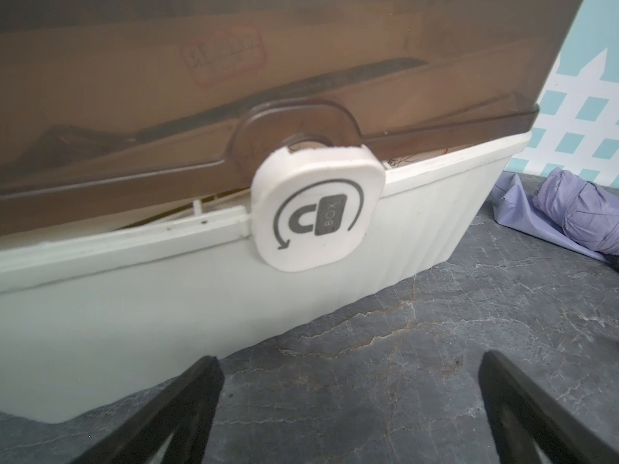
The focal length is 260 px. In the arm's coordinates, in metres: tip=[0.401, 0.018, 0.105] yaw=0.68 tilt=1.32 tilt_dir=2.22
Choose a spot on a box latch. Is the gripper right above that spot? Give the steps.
Box latch: at (318, 208)
Where the gripper would land: (331, 435)
Error right in the image: about -0.014 m
Error up in the image: about 0.032 m
Image right, in the arm's axes = (cos(yaw), sin(yaw)) = (cos(0.68), sin(0.68)) = (0.778, 0.629)
Image up, in the arm's axes = (-sin(yaw), cos(yaw)) = (-0.629, 0.778)
Move = error right * image right + error up * image up = -0.014 * (0.778, 0.629) + 0.032 * (-0.629, 0.778) = (-0.031, 0.016) m
Target = tip + move = (0.401, 0.018) + (-0.031, 0.016) = (0.370, 0.034) m
Length of the move = sqrt((-0.031)^2 + 0.016^2) = 0.035 m
Lined up (within 0.02 m)? 0.035 >= 0.02, so no
